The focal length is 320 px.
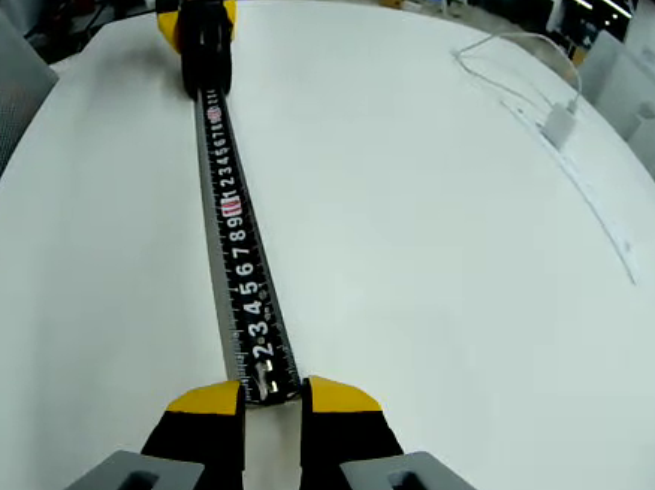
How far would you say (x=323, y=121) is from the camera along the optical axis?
242 mm

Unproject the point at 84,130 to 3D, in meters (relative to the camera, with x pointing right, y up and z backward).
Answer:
(-0.198, 0.094, -0.192)

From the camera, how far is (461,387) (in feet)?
0.483

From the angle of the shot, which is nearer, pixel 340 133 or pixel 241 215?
pixel 241 215

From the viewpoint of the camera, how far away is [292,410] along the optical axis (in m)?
0.126

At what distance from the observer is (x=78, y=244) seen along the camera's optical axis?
0.143 meters

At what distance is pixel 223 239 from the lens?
155mm

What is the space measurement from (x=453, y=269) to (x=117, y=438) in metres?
0.203

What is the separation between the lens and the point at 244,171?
0.196m

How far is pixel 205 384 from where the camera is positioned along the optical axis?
0.125 m

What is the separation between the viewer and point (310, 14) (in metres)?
0.420

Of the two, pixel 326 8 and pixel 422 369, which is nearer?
pixel 422 369

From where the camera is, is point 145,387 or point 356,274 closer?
point 145,387

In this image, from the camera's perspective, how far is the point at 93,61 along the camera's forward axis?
0.915ft

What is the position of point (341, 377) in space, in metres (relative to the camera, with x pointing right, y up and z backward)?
(0.008, -0.062, -0.140)

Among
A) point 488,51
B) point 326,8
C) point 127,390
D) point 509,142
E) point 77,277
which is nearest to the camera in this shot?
point 127,390

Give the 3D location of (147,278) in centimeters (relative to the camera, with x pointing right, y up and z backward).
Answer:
(-9.2, -1.9, -14.4)

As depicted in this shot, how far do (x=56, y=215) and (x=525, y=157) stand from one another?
0.422m

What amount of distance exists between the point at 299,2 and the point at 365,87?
34.8cm

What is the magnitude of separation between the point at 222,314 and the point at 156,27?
48.2 cm

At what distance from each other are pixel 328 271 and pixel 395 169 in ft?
0.336

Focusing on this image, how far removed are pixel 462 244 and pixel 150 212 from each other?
199 mm

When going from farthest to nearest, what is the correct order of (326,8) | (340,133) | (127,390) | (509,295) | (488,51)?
(488,51), (326,8), (340,133), (509,295), (127,390)
